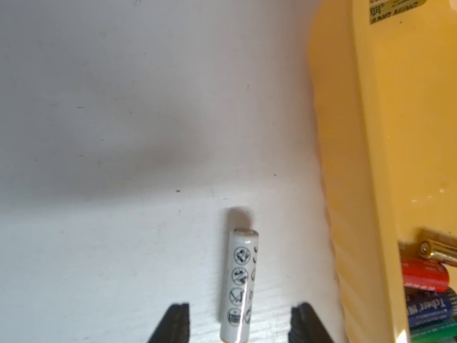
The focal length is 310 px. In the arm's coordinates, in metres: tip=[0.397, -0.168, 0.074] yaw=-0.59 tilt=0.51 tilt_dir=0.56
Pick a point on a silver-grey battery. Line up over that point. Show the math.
Silver-grey battery: pixel (244, 236)
Spot straight below the gripper: (215, 249)
Offset right in the picture: about 0.012 m
Offset up in the picture: about 0.008 m
Picture right, in the arm's axes = (cos(yaw), sin(yaw)) = (cos(-0.59), sin(-0.59)) = (0.831, -0.556)
Picture up, in the arm's axes = (-sin(yaw), cos(yaw)) = (0.556, 0.831)
Move = offset right * picture right + offset up * picture up = 0.012 * (0.831, -0.556) + 0.008 * (0.556, 0.831) = (0.014, 0.000) m
Goal = tip + move = (0.397, -0.168) + (0.014, 0.000) = (0.411, -0.168) m
Distance to move = sqrt(0.014^2 + 0.000^2) = 0.014 m
Lined up before moving (within 0.02 m)? 0.014 < 0.02, so yes
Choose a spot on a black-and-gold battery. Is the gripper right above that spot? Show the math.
Black-and-gold battery: pixel (438, 252)
Spot straight below the gripper: (215, 249)
Offset right in the picture: about 0.118 m
Offset up in the picture: about -0.007 m
Picture right, in the arm's axes = (cos(yaw), sin(yaw)) = (cos(-0.59), sin(-0.59)) = (0.831, -0.556)
Picture up, in the arm's axes = (-sin(yaw), cos(yaw)) = (0.556, 0.831)
Move = offset right * picture right + offset up * picture up = 0.118 * (0.831, -0.556) + (-0.007) * (0.556, 0.831) = (0.094, -0.071) m
Goal = tip + move = (0.397, -0.168) + (0.094, -0.071) = (0.491, -0.239) m
Distance to move = sqrt(0.094^2 + (-0.071)^2) = 0.118 m
Lined up (within 0.02 m)? 0.118 >= 0.02, so no
